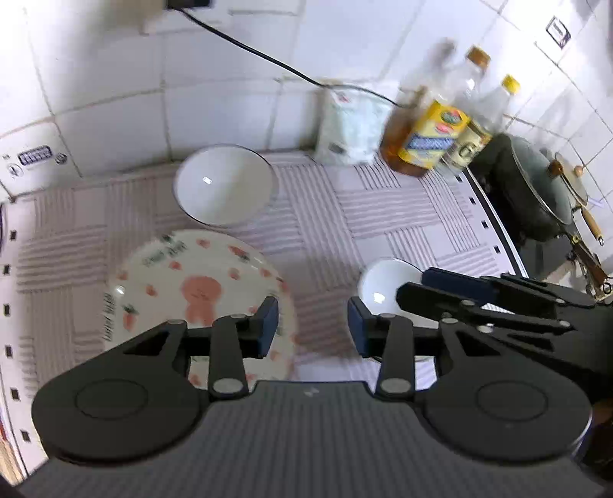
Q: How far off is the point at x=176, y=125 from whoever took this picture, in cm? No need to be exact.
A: 33cm
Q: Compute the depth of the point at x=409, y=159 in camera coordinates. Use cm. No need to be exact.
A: 45cm
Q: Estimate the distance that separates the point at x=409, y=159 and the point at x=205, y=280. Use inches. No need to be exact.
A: 15in
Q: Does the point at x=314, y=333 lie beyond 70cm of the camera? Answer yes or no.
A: no
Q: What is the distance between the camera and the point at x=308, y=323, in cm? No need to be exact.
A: 32cm
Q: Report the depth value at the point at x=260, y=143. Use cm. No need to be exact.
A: 42cm
